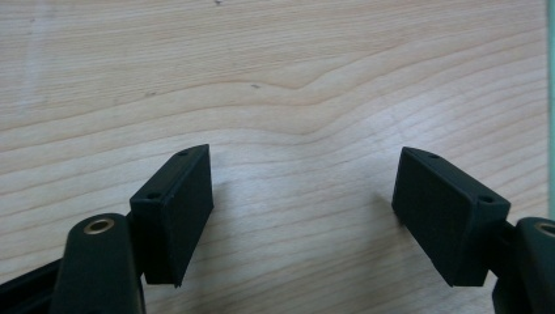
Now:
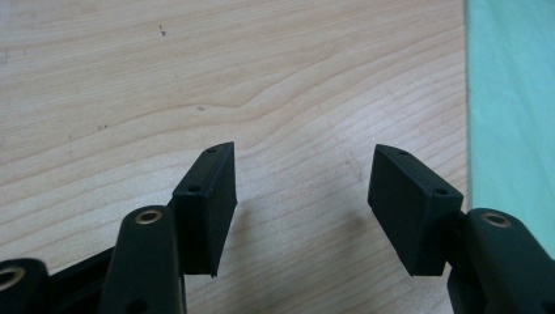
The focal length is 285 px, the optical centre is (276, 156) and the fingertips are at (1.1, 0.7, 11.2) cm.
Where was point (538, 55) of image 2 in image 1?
out of view
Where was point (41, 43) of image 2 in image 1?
[90, 0]
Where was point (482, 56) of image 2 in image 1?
out of view
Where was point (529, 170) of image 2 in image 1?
out of view
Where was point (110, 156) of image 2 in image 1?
[157, 125]
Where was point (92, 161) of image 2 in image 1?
[138, 129]
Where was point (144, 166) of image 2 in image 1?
[193, 141]
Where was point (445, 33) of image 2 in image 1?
[525, 34]
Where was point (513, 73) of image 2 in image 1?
out of view
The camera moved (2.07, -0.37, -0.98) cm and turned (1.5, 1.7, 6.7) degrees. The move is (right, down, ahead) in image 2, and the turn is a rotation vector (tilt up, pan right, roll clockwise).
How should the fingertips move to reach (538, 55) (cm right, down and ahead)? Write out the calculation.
In image 1: out of view, so can't triangulate
Depth by eye ≈ 15.4 cm
Right of the camera = (x - centre x) × depth / focal length = (538 - 276) × 15.4 / 285 = 14.2 cm
Down from the camera = (y - centre y) × depth / focal length = (55 - 156) × 15.4 / 285 = -5.5 cm
Offset = (right, down, depth) - fingertips = (14.2, -5.5, 15.4) - (1.1, 0.7, 11.2) = (13.1, -6.2, 4.2) cm
Between the fingers? no
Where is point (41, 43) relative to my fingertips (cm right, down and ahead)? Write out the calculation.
In image 1: (90, 0)
Lens distortion: small
Corrected for the turn = (90, 0) rotated by (-1.5, -1.7, -6.7) degrees = (63, 30)
Shift in x = 63 - 41 = 22 px
Pixels from centre = 63 - 276 = -213 px
Depth = (focal length × move right - pixels from centre × move ahead) / shift = (285 × 2.07 - (-213) × (-0.98)) / 22 = (589.95 - 208.74) / 22 = 381.21 / 22 = 17.3 cm
Right of the camera ≈ -14.5 cm
Down from the camera ≈ -7.0 cm
Offset = (right, down, depth) - fingertips = (-14.5, -7.0, 17.3) - (1.1, 0.7, 11.2) = (-15.6, -7.7, 6.1) cm
Between the fingers? no
